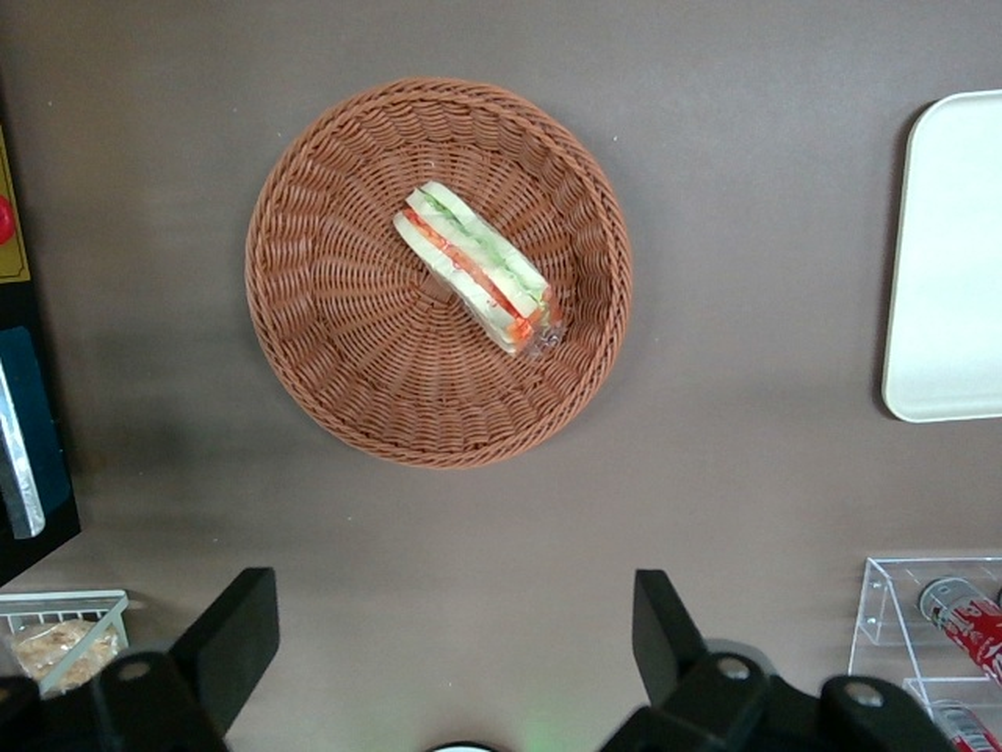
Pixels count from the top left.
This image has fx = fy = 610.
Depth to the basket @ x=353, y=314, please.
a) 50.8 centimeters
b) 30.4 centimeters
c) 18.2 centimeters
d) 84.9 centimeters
a
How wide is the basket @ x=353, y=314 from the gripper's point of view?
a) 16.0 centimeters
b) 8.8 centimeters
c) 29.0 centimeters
c
